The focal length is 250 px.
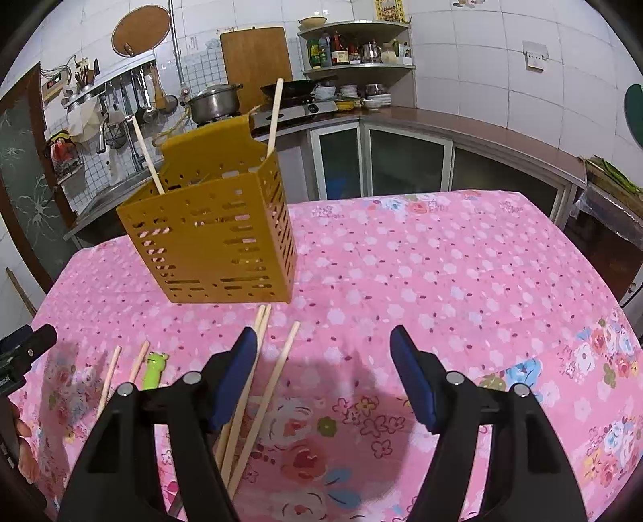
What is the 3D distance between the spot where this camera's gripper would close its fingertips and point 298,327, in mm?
88

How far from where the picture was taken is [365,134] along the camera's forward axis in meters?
1.17

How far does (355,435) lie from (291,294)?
14.6 centimetres

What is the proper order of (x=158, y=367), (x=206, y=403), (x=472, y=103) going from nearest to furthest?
(x=206, y=403)
(x=158, y=367)
(x=472, y=103)

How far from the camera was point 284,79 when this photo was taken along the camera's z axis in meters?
1.28

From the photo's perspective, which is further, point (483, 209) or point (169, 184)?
point (483, 209)

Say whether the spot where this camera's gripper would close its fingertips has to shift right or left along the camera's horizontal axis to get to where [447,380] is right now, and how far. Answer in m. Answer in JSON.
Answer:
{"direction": "right", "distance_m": 0.042}

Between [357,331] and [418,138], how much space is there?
1013mm

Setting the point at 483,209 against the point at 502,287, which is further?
the point at 483,209

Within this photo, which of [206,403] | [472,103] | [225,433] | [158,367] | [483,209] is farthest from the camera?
[472,103]

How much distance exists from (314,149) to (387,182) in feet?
1.46

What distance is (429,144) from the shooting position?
894mm

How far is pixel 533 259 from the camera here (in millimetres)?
235

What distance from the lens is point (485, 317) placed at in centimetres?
19.2

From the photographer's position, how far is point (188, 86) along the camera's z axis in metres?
0.97

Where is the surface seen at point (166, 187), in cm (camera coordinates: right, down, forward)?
(-17.8, -8.7, 23.3)

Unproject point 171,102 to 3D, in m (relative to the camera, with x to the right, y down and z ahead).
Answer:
(-0.852, -0.916, 0.984)

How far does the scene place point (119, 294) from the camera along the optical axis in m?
0.27

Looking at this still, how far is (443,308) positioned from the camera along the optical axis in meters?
0.21

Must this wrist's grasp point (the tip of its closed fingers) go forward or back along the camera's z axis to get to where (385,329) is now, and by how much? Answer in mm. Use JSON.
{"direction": "forward", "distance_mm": 71}

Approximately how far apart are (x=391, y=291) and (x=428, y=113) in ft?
4.59

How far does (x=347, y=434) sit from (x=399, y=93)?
6.240 ft

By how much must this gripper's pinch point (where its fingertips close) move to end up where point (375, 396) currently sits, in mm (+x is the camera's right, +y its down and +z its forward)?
(37, 59, 29)

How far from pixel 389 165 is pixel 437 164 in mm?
318

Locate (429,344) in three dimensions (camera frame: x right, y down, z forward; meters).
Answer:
(0.088, 0.066, 0.183)

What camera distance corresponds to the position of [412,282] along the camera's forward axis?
23.6 cm

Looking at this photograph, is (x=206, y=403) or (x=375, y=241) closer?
(x=206, y=403)
